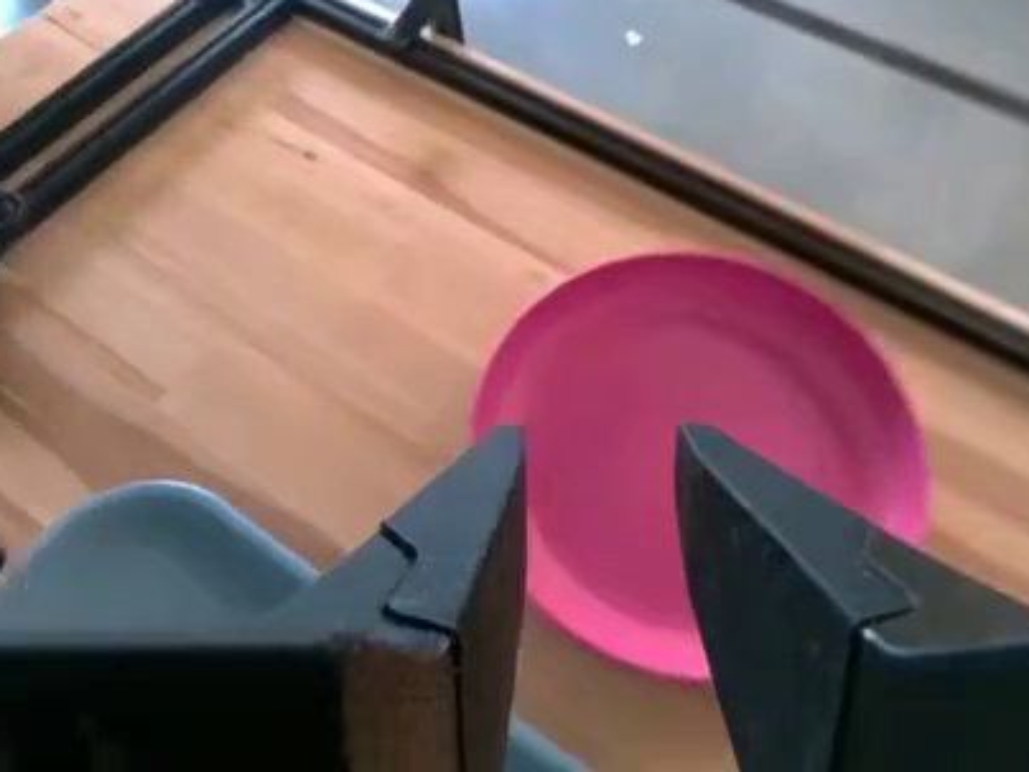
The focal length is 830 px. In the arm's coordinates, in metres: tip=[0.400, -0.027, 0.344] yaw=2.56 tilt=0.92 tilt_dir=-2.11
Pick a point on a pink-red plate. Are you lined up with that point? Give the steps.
Pink-red plate: at (678, 337)
Going straight down, the gripper lands at: (590, 729)
Gap right in the picture ≈ 0.062 m
Gap up in the picture ≈ 0.223 m
Picture right, in the arm's axes = (cos(yaw), sin(yaw)) = (cos(2.56), sin(2.56)) = (-0.836, 0.549)
Picture up, in the arm's axes = (-sin(yaw), cos(yaw)) = (-0.549, -0.836)
Move = gap right * picture right + gap up * picture up = 0.062 * (-0.836, 0.549) + 0.223 * (-0.549, -0.836) = (-0.174, -0.152) m
Goal = tip + move = (0.400, -0.027) + (-0.174, -0.152) = (0.226, -0.179) m
Distance to move = sqrt((-0.174)^2 + (-0.152)^2) = 0.231 m
Lined up (within 0.02 m)? 0.231 >= 0.02, so no
